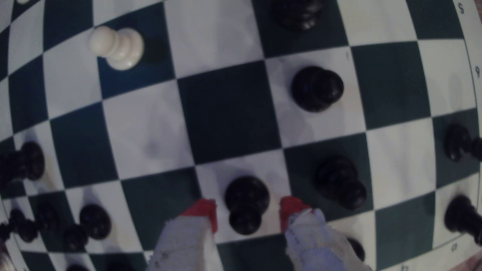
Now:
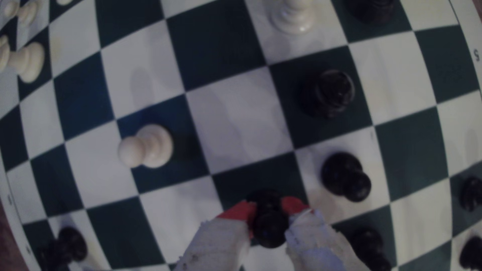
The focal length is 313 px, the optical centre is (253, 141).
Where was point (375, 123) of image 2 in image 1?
[351, 43]
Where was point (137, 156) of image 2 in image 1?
[107, 44]
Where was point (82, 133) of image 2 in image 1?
[61, 43]
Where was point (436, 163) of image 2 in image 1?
[417, 99]
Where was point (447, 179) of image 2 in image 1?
[430, 119]
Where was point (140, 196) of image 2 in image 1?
[103, 101]
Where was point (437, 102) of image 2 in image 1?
[418, 38]
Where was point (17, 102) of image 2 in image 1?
[8, 23]
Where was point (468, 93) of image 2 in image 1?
[453, 39]
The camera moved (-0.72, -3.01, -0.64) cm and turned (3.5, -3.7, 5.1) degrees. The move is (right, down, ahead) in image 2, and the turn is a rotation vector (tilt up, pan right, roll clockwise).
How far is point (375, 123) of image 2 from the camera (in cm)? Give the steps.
Match in image 1: (351, 43)
Lens distortion: too large to triangulate
Depth by eye ≈ 12.7 cm
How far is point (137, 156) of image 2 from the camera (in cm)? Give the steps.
Match in image 1: (107, 44)
Lens distortion: too large to triangulate
Depth by eye ≈ 10.5 cm
